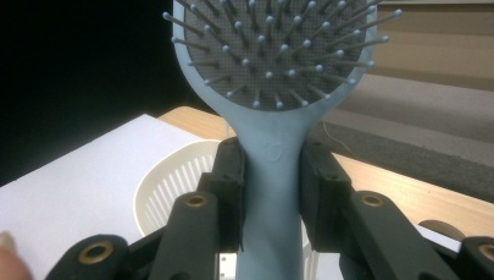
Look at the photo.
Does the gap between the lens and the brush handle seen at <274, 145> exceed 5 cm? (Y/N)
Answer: Y
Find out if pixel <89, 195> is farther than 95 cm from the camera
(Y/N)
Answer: N
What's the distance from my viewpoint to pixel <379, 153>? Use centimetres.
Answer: It's roughly 141.4 cm from the lens.
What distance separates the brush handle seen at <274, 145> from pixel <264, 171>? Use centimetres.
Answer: Approximately 1.0 cm.
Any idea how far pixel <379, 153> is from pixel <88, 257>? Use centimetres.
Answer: Roughly 154.9 cm.
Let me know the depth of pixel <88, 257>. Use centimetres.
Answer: The camera is 5.7 cm from pixel <88, 257>.
